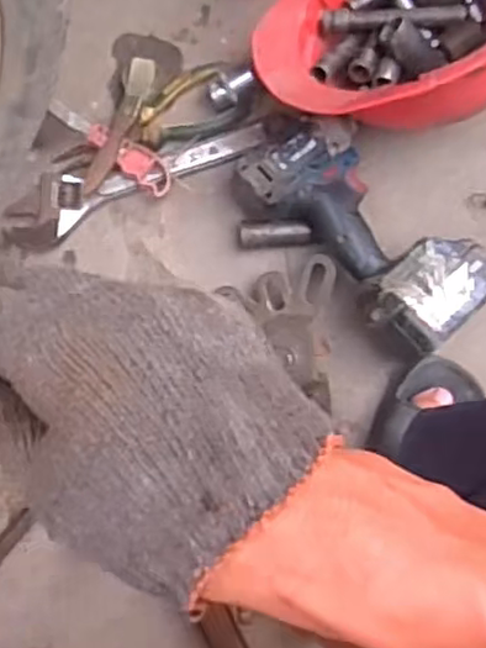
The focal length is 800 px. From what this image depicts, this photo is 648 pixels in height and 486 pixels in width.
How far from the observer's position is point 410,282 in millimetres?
692

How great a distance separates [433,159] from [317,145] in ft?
0.446

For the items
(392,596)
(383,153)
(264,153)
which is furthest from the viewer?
(383,153)

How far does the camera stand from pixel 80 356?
23.1 centimetres

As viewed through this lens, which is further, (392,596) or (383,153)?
(383,153)

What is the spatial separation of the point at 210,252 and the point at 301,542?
0.544 m

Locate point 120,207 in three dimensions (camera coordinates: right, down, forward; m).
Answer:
(-0.119, -0.112, 0.765)

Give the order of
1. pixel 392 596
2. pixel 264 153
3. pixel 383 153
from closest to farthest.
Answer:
1. pixel 392 596
2. pixel 264 153
3. pixel 383 153

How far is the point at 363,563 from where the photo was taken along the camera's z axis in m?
0.234

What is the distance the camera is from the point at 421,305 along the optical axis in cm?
68.8

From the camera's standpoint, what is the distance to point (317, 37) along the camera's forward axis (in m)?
0.732

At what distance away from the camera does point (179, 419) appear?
0.765 feet

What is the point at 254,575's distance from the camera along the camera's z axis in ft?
0.783

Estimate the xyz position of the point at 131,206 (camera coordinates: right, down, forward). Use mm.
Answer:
(-108, -113, 765)

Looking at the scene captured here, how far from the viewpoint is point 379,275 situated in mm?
710

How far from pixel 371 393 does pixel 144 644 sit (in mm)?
322

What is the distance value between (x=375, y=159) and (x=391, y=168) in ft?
0.059

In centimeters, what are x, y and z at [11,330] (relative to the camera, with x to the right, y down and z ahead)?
(-7.1, 0.2, 24.3)

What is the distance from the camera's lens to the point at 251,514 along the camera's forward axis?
23.2 centimetres

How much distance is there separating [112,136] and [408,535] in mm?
583

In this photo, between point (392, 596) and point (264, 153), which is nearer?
point (392, 596)

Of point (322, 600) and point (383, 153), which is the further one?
point (383, 153)

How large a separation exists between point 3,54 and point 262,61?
0.923 feet
